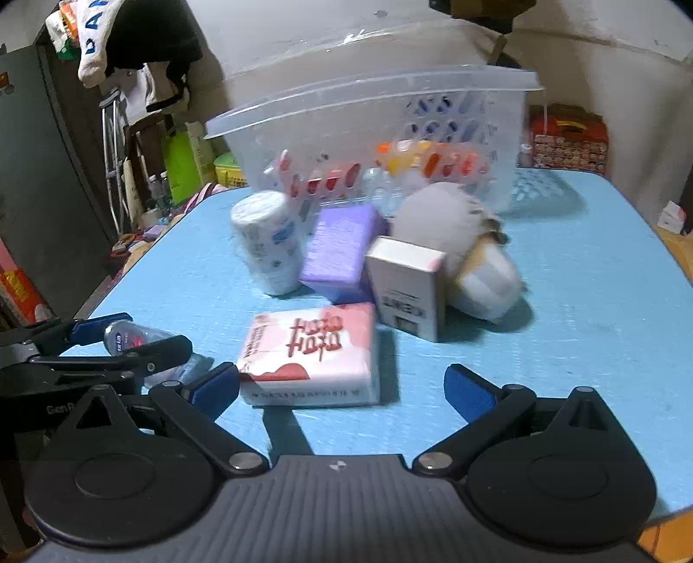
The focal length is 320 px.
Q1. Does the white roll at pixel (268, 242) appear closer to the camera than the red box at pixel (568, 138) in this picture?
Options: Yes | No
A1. Yes

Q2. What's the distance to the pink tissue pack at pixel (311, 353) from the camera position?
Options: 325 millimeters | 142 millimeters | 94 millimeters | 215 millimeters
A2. 142 millimeters

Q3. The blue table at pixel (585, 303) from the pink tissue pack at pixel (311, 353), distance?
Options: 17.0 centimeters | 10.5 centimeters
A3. 17.0 centimeters

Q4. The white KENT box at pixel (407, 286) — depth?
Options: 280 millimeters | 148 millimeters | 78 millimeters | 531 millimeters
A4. 148 millimeters

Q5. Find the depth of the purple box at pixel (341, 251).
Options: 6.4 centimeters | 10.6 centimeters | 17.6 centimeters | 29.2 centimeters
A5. 17.6 centimeters

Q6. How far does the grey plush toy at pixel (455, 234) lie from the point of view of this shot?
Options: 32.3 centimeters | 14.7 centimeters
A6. 14.7 centimeters

